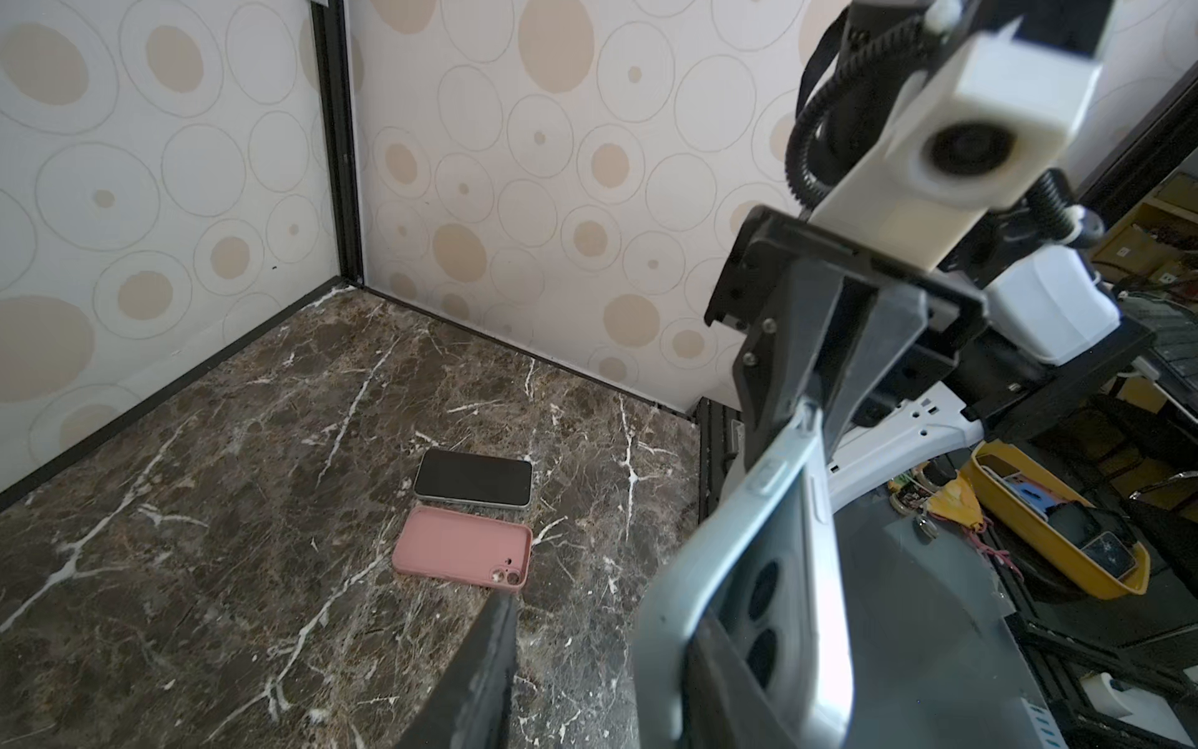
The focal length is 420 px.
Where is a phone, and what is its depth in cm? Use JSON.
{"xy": [455, 477], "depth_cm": 54.8}
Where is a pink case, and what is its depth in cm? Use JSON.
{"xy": [459, 547], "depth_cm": 48.8}
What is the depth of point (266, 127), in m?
0.575
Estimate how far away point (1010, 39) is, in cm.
10.1
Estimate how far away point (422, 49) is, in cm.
59.7
